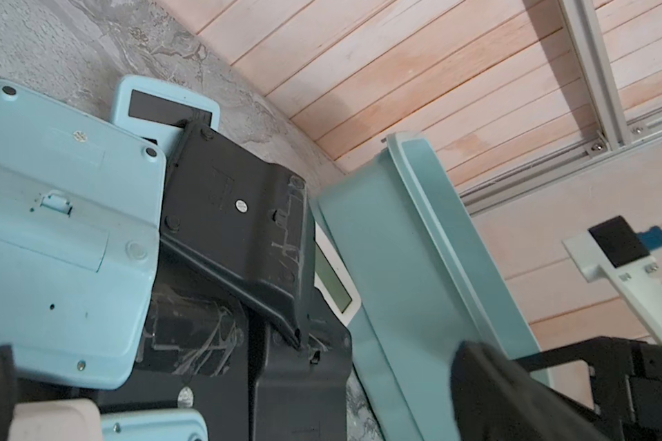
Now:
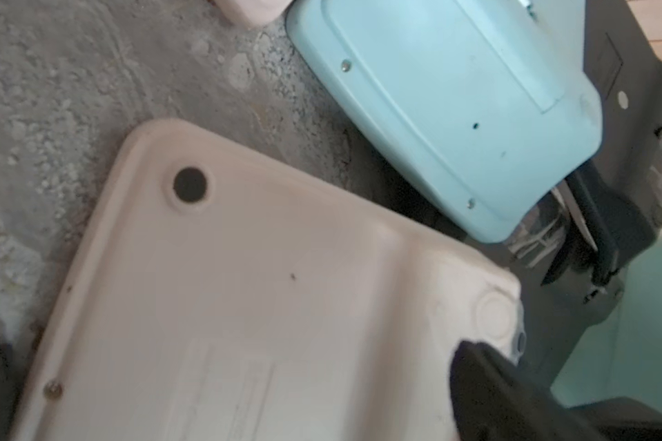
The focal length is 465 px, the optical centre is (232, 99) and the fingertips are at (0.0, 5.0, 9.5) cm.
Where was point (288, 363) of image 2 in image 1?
out of view
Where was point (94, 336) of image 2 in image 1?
out of view
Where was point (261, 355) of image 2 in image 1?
out of view
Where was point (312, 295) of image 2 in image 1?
out of view
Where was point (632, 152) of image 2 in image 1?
[256, 241]
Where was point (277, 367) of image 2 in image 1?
out of view
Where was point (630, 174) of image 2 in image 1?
[257, 259]
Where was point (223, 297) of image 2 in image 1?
out of view
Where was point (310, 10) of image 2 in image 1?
out of view
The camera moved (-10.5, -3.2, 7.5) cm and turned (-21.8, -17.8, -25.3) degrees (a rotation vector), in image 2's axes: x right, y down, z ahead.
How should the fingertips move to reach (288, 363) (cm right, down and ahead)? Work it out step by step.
Match in image 1: out of view, so can't triangulate
Depth ≈ 11.0 cm
Right of the camera ≈ 1.3 cm
Down from the camera ≈ 5.9 cm
Offset = (right, down, depth) - fingertips = (1.3, 5.9, 11.0) - (0.0, 5.0, 9.5) = (1.3, 0.9, 1.5) cm
Is that point where the fingertips would close? maybe
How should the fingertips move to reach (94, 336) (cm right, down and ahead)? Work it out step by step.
Match in image 1: out of view, so can't triangulate
Depth ≈ 9.8 cm
Right of the camera ≈ -2.9 cm
Down from the camera ≈ 4.7 cm
Offset = (right, down, depth) - fingertips = (-2.9, 4.7, 9.8) - (0.0, 5.0, 9.5) = (-2.9, -0.3, 0.3) cm
Is that point where the fingertips would close? maybe
